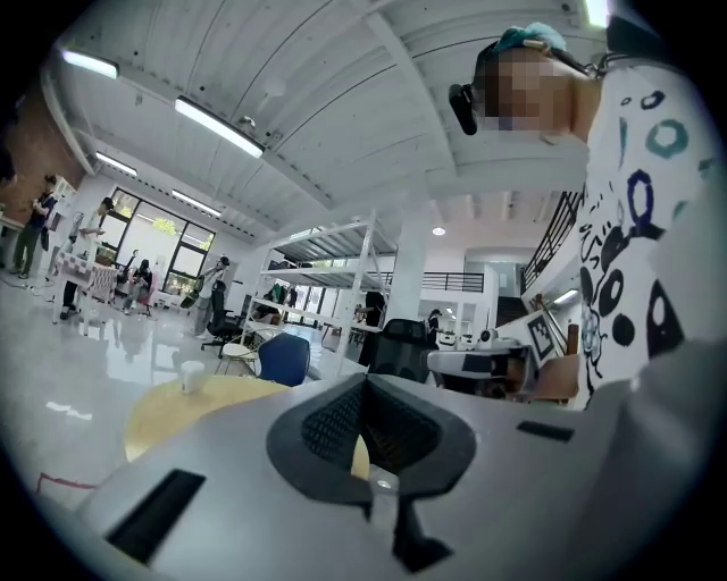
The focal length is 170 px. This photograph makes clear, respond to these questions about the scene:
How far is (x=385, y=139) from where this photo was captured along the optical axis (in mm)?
1501

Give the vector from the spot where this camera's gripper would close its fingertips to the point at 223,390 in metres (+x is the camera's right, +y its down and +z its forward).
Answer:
(-0.452, 0.273, 0.305)

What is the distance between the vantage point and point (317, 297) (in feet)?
24.462

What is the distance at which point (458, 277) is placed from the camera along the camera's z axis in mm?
6786

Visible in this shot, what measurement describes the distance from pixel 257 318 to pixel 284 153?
9.756 feet

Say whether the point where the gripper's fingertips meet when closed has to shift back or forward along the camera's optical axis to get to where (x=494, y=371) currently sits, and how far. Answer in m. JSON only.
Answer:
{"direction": "forward", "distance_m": 0.050}

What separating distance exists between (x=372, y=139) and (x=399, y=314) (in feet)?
6.257

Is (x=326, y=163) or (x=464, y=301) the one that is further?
(x=464, y=301)

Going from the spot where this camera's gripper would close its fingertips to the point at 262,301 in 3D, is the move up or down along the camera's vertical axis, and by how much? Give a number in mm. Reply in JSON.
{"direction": "down", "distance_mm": 104}

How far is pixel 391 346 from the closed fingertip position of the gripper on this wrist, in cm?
130.8

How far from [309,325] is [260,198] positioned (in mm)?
5790

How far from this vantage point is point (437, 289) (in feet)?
23.234

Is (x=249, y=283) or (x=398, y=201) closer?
(x=398, y=201)

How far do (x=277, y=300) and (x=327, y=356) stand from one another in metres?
4.428

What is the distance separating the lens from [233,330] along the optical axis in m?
2.342

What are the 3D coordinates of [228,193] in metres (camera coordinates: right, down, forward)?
(-2.821, -2.051, 2.836)

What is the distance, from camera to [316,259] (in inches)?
105.76

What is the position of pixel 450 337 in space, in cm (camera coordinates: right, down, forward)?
(314.9, 171.1, 559.5)

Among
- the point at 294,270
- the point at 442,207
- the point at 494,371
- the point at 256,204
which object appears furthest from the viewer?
the point at 442,207

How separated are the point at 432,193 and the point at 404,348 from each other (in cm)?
178.1

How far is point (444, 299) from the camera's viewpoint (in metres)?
6.891

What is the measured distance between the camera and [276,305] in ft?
6.132

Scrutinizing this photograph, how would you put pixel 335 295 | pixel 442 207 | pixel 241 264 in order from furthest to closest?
pixel 335 295 > pixel 442 207 > pixel 241 264

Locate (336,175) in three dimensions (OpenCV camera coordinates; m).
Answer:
(-0.355, -1.639, 2.182)

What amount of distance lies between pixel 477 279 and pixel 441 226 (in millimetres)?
2759

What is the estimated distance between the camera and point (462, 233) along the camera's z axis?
672.7 centimetres

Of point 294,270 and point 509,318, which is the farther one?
point 509,318
